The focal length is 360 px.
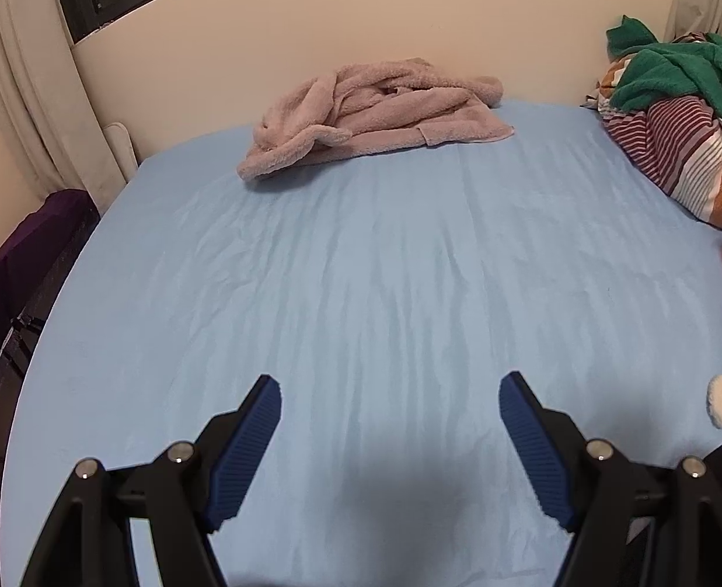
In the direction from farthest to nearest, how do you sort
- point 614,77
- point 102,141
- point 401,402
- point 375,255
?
point 102,141 → point 614,77 → point 375,255 → point 401,402

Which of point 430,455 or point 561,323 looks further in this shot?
point 561,323

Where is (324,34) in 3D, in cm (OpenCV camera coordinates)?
(-10.7, -65.3, 73.1)

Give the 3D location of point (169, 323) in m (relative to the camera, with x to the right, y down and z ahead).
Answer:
(-0.314, 0.049, 0.524)

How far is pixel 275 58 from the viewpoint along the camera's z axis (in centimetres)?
78.2

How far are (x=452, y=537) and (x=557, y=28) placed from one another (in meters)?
1.088

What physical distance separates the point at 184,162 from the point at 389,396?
2.808 feet

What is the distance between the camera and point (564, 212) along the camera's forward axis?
1.771ft

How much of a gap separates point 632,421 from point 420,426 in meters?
0.268

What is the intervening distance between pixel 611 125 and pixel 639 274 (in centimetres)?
47.7

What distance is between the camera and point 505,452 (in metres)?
0.341

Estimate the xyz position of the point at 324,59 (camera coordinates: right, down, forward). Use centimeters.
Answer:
(-10.8, -60.6, 78.8)

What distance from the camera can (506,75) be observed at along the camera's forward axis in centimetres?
77.5

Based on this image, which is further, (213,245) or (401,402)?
(213,245)

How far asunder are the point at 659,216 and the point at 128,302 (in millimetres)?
1034

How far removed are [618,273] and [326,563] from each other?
56.2cm

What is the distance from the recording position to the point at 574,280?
45.6 centimetres

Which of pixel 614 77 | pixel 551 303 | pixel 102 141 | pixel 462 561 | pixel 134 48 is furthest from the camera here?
pixel 102 141

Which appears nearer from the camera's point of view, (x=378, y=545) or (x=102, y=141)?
(x=378, y=545)

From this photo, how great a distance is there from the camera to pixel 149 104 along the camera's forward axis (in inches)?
33.79

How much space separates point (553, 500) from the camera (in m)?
0.068

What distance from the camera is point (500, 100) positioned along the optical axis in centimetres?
82.4

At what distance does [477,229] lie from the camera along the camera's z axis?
541 mm
